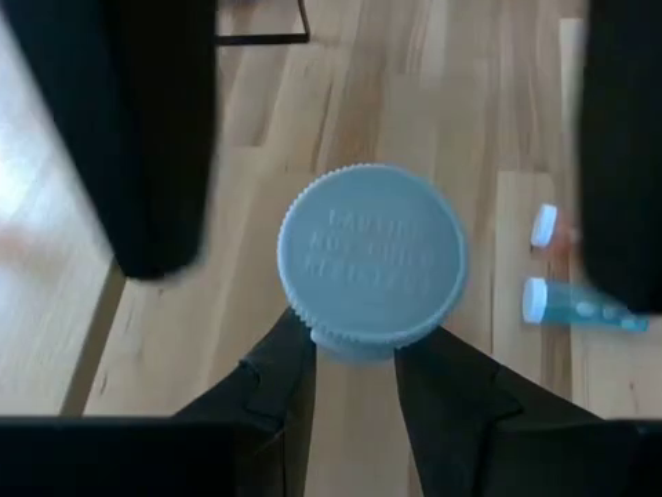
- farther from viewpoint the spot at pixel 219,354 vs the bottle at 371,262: the spot at pixel 219,354
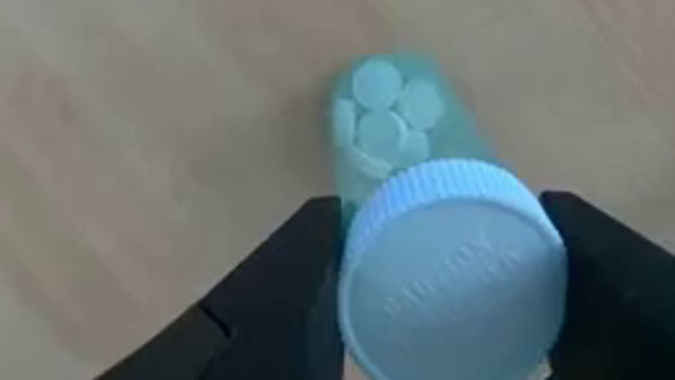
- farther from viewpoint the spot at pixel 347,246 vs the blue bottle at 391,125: the blue bottle at 391,125
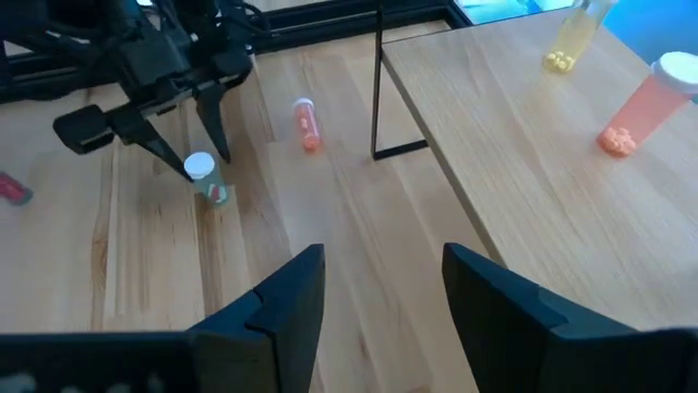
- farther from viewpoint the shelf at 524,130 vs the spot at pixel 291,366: the shelf at 524,130
